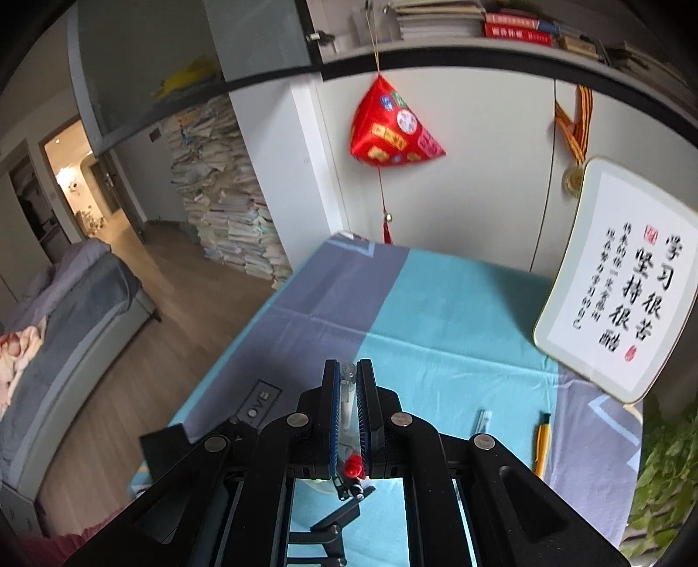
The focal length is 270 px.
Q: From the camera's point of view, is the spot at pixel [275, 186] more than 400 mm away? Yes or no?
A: yes
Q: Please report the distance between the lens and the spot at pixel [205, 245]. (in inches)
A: 59.5 in
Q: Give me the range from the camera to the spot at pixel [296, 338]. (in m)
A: 0.359 m
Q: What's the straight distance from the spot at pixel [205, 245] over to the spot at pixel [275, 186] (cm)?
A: 104.6 cm
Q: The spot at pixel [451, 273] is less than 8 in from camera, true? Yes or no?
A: no
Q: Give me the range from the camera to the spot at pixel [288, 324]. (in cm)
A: 37.9 cm
